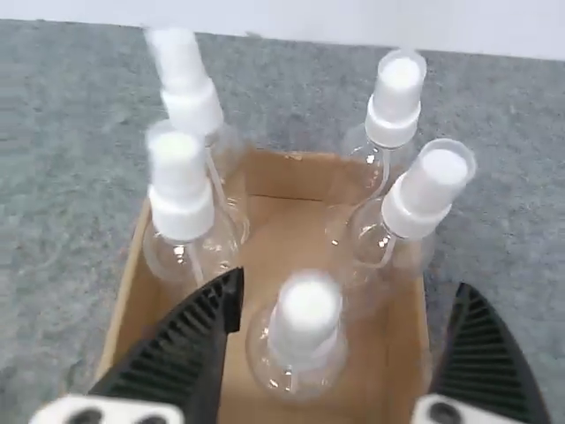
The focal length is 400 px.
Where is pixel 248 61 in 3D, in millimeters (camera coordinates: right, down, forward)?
(-38, -138, 365)

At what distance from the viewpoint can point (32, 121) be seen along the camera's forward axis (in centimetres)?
31.6

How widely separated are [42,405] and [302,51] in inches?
13.20

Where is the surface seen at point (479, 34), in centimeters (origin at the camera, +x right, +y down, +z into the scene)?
(17.6, -16.6, 37.1)

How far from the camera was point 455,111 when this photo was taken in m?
0.332

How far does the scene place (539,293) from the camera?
25.4 cm

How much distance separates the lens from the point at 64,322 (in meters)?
0.237

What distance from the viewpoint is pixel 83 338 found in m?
0.233

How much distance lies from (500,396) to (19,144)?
1.130ft

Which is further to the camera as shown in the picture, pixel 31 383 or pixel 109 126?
pixel 109 126

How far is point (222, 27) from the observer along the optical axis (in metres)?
0.372

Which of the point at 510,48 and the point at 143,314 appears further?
the point at 510,48

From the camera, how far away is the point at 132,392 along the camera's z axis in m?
0.080

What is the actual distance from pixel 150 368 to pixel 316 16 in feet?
1.175

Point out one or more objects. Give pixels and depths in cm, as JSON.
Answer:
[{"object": "box", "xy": [131, 263], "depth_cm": 20.7}]

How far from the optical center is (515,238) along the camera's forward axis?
27.2 cm

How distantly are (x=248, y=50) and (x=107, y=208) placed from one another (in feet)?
0.637

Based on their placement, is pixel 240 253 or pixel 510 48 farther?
pixel 510 48
